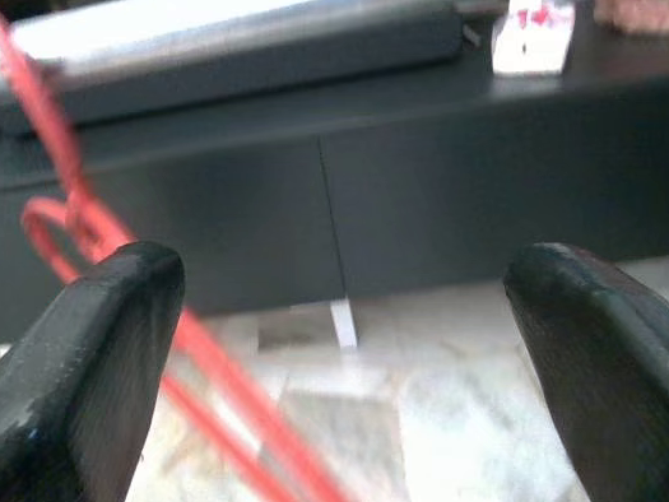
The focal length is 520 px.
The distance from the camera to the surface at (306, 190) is 79.5 cm.
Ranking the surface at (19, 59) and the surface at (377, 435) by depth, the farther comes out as the surface at (377, 435).
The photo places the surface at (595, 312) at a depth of 7.7 cm.
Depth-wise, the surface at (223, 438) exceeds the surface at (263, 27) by 8.2 cm.
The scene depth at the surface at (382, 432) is 95.9 cm.
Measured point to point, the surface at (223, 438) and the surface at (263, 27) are 18.5 cm apart.
